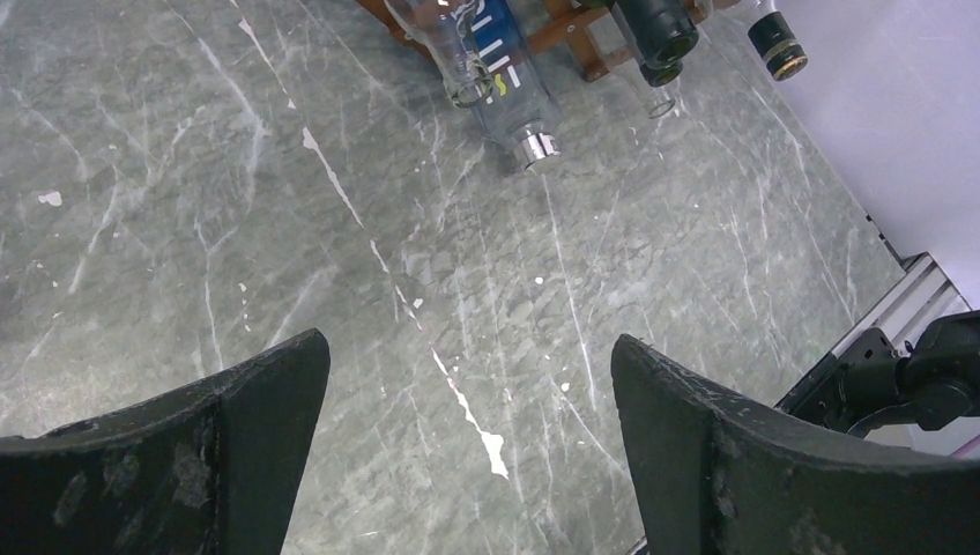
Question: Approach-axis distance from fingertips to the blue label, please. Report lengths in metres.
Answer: ~0.324 meters

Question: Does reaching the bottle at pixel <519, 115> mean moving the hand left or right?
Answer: right

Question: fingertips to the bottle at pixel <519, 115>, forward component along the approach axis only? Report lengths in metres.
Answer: ~0.262 meters

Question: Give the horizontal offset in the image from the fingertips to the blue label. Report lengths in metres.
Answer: right 0.008 meters

